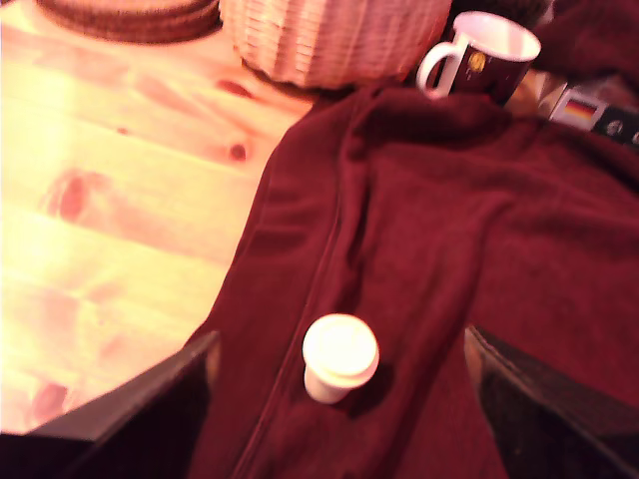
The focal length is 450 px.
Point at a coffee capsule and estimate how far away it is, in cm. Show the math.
Location: (337, 356)
Endpoints: (338, 313), (343, 398)
Apparent size = √((343 − 338)² + (398 − 313)²) = 85 px
Physical size ≈ 4.3 cm
Distance from the camera = focal length × physical size / apparent size = 450 × 4.3 / 85 = 22.8 cm
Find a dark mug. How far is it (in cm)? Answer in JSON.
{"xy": [483, 57], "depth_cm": 40.1}
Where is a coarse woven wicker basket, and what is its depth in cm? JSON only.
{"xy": [333, 38], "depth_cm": 38.6}
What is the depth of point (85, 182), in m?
0.311
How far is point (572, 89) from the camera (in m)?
0.432
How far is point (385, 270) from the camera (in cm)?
30.7
